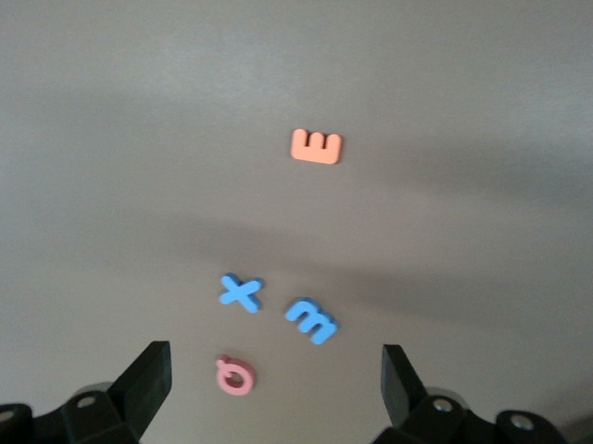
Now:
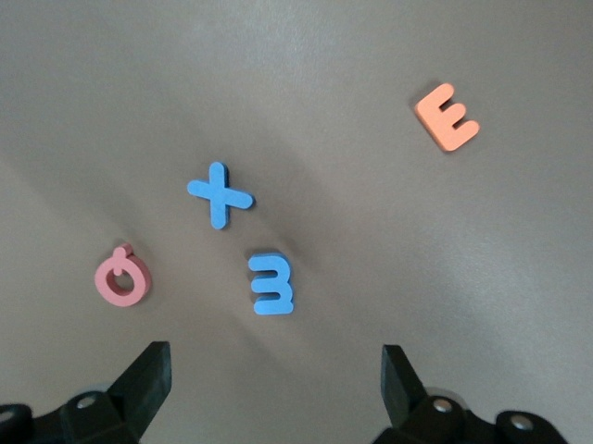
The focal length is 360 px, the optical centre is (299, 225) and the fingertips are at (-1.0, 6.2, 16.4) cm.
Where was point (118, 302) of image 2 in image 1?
[242, 392]
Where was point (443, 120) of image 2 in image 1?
[314, 149]
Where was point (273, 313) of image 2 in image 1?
[326, 337]
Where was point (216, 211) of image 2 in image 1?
[245, 303]
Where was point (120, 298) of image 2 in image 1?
[241, 389]
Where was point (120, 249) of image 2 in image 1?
[219, 361]
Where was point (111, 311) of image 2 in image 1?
[241, 399]
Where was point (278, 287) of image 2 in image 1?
[316, 320]
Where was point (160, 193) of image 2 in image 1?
[213, 315]
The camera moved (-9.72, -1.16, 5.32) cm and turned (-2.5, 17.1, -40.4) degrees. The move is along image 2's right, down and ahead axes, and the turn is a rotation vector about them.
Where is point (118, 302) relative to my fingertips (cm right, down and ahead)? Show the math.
In image 1: (242, 392)
Lens distortion: small
Without the rotation = (242, 392) rotated by (2.5, -17.1, 40.4) degrees = (27, 271)
Parallax in x = 27 - 118 = -91 px
Pixels from centre = 27 - 299 = -272 px
Depth = (focal length * move right - pixels from centre * move ahead) / parallax = (360 * (-9.72) - (-272) * 5.32) / (-91) = (-3499.2 - (-1447.04)) / (-91) = -2052.16 / (-91) = 22.6 cm
Right of the camera = (x - centre x) * depth / focal length = (118 - 299) * 22.6 / 360 = -11.4 cm
Down from the camera = (y - centre y) * depth / focal length = (302 - 225) * 22.6 / 360 = 4.8 cm
From the fingertips = (right, down, depth) - fingertips = (-11.4, 4.8, 22.6) - (-1.0, 6.2, 16.4) = (-10.4, -1.4, 6.2) cm
Is that point where the fingertips would close? no
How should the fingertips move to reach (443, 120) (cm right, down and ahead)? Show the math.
In image 1: (314, 149)
Lens distortion: small
Without the rotation = (314, 149) rotated by (2.5, -17.1, 40.4) degrees = (266, 124)
Parallax in x = 266 - 443 = -177 px
Pixels from centre = 266 - 299 = -33 px
Depth = (focal length * move right - pixels from centre * move ahead) / parallax = (360 * (-9.72) - (-33) * 5.32) / (-177) = (-3499.2 - (-175.56)) / (-177) = -3323.64 / (-177) = 18.8 cm
Right of the camera = (x - centre x) * depth / focal length = (443 - 299) * 18.8 / 360 = 7.5 cm
Down from the camera = (y - centre y) * depth / focal length = (120 - 225) * 18.8 / 360 = -5.5 cm
From the fingertips = (right, down, depth) - fingertips = (7.5, -5.5, 18.8) - (-1.0, 6.2, 16.4) = (8.5, -11.7, 2.4) cm
Is that point where the fingertips would close? no
